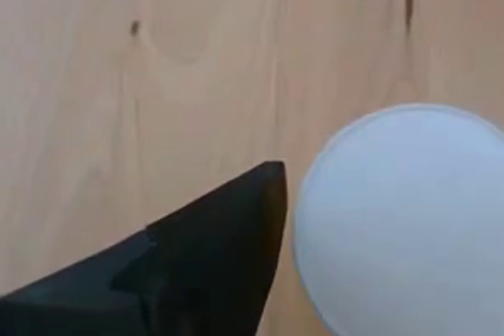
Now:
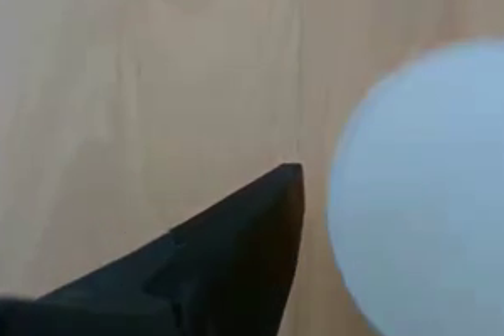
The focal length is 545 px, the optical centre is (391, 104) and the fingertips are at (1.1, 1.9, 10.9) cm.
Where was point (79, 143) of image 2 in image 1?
[84, 170]
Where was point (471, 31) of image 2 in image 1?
[427, 76]
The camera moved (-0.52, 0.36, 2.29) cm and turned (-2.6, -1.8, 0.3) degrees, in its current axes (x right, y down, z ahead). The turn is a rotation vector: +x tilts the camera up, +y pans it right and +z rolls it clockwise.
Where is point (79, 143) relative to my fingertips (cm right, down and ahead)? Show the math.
Same point in image 1: (84, 170)
Lens distortion: small
With the camera's turn undone = (84, 170) rotated by (2.6, 1.8, -0.3) degrees = (108, 146)
Shift in x = 108 - 79 = 29 px
Pixels from centre = 108 - 391 = -283 px
Depth = (focal length * move right - pixels from centre * move ahead) / shift = (545 * (-0.52) - (-283) * 2.29) / 29 = (-283.4 - (-648.07)) / 29 = 364.67 / 29 = 12.6 cm
Right of the camera = (x - centre x) * depth / focal length = (79 - 391) * 12.6 / 545 = -7.2 cm
Down from the camera = (y - centre y) * depth / focal length = (143 - 104) * 12.6 / 545 = 0.9 cm
Offset = (right, down, depth) - fingertips = (-7.2, 0.9, 12.6) - (1.1, 1.9, 10.9) = (-8.3, -1.0, 1.7) cm
Between the fingers? no
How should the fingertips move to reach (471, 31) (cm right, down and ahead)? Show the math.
Same point in image 1: (427, 76)
Lens distortion: small
With the camera's turn undone = (427, 76) rotated by (2.6, 1.8, -0.3) degrees = (444, 51)
Shift in x = 444 - 471 = -27 px
Pixels from centre = 444 - 391 = 53 px
Depth = (focal length * move right - pixels from centre * move ahead) / shift = (545 * (-0.52) - 53 * 2.29) / (-27) = (-283.4 - 121.37) / (-27) = -404.77 / (-27) = 15.0 cm
Right of the camera = (x - centre x) * depth / focal length = (471 - 391) * 15.0 / 545 = 2.2 cm
Down from the camera = (y - centre y) * depth / focal length = (31 - 104) * 15.0 / 545 = -2.0 cm
Offset = (right, down, depth) - fingertips = (2.2, -2.0, 15.0) - (1.1, 1.9, 10.9) = (1.1, -3.9, 4.1) cm
Between the fingers? no
